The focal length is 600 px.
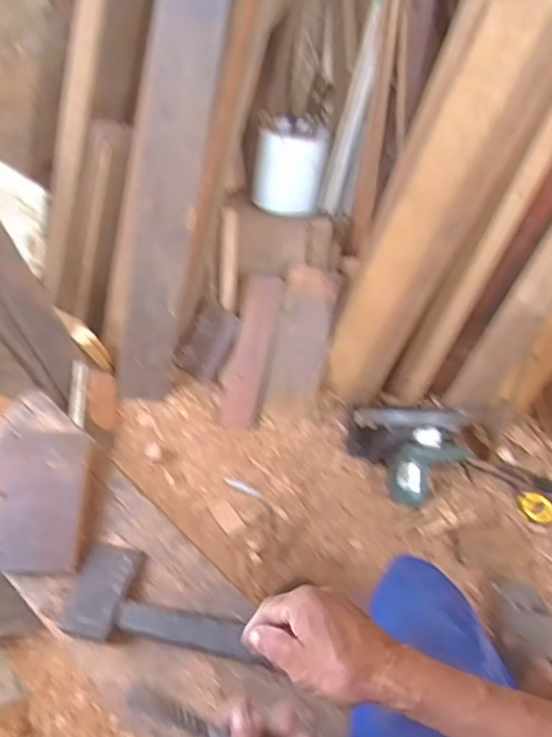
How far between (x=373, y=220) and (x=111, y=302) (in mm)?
657

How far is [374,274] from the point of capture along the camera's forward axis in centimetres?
132.7

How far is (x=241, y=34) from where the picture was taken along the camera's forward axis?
44.83 inches

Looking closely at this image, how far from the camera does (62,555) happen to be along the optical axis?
2.284ft

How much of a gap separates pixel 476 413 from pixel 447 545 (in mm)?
334

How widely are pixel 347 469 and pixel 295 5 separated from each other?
1071mm

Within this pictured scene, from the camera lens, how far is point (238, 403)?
4.817ft

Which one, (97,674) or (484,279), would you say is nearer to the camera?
(97,674)

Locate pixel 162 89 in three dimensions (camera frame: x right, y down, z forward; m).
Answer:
(-0.208, -0.505, 1.098)

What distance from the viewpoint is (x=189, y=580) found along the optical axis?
0.707 meters

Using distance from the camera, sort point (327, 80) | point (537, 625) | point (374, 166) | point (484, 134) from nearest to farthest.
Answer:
point (484, 134) → point (537, 625) → point (374, 166) → point (327, 80)

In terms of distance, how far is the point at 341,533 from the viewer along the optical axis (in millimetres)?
1360

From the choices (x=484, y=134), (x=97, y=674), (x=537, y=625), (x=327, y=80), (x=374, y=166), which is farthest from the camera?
(x=327, y=80)

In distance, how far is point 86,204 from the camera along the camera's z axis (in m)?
1.373

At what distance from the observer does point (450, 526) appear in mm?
1357

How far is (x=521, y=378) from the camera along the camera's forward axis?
4.473 feet

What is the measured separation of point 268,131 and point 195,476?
2.733ft

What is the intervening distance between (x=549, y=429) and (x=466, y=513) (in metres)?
0.322

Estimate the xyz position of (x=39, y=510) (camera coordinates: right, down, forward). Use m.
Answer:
(-0.292, 0.175, 0.720)

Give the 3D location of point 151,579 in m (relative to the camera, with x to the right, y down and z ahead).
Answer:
(-0.149, 0.253, 0.706)

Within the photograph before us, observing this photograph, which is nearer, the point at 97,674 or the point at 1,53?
the point at 97,674

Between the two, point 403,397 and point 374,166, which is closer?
point 374,166

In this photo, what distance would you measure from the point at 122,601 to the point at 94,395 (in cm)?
76.2
